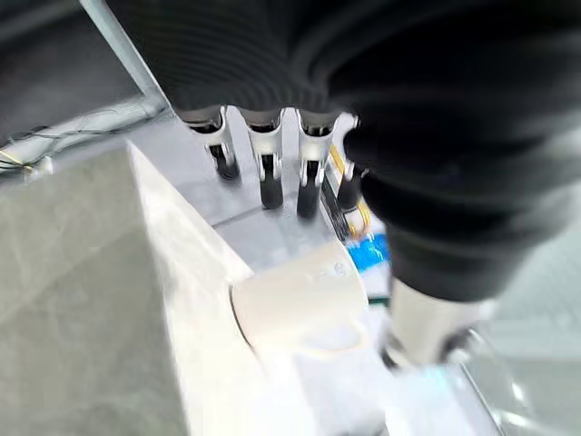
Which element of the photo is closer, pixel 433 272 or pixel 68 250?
pixel 433 272

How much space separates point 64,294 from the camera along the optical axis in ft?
0.547

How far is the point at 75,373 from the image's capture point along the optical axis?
0.150m

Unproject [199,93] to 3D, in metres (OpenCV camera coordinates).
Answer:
(-0.022, -0.033, 0.065)

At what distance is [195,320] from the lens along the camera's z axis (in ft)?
0.618

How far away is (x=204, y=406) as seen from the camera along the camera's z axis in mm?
155

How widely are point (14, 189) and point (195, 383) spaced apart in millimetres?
192

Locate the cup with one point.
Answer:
(295,304)

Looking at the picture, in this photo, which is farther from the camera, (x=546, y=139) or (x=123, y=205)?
(x=123, y=205)

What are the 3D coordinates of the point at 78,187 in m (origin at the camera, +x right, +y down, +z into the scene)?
(-0.150, -0.034, 0.195)

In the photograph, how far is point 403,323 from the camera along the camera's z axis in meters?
0.149

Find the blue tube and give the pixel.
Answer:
(368, 253)

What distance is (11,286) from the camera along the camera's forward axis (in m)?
0.172

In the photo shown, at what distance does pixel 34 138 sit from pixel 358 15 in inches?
42.94

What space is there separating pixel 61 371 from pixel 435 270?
190mm

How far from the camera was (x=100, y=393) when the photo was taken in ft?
0.477

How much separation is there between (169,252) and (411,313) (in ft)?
0.504

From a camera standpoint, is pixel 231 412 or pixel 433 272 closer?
pixel 433 272

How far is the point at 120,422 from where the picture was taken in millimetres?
139
